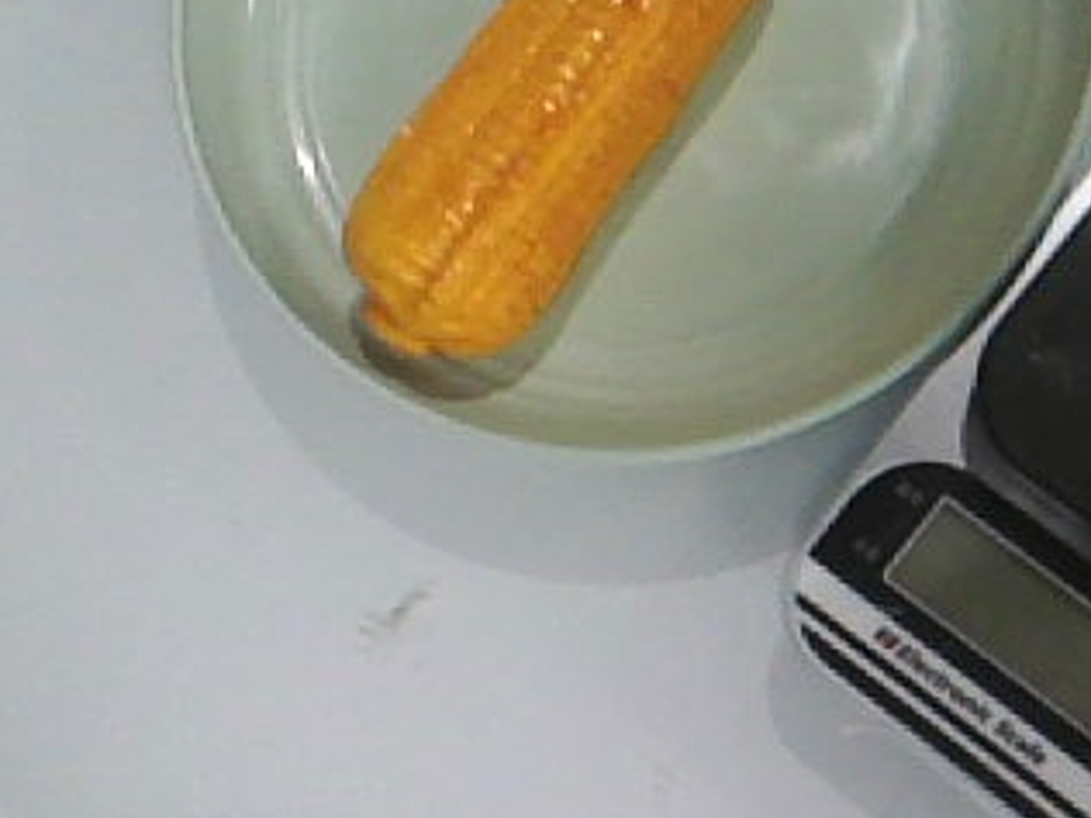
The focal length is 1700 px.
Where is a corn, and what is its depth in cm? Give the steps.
Position in the image: (495, 181)
Opposite edges: (493, 10), (667, 129)
Apparent span = √((667 − 493)² + (129 − 10)²) = 211 px
Real span ≈ 4.2 cm
Distance = focal length × real span ÷ apparent span = 1700 × 4.2 ÷ 211 = 33.8 cm
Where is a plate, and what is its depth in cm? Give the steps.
Position in the image: (871, 153)
Opposite edges: (181, 75), (1089, 75)
Apparent span = 1089 − 181 = 908 px
Real span ≈ 19.1 cm
Distance = focal length × real span ÷ apparent span = 1700 × 19.1 ÷ 908 = 35.8 cm
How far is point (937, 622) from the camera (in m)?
0.335
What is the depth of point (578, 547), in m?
0.370
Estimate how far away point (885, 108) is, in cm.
36.7
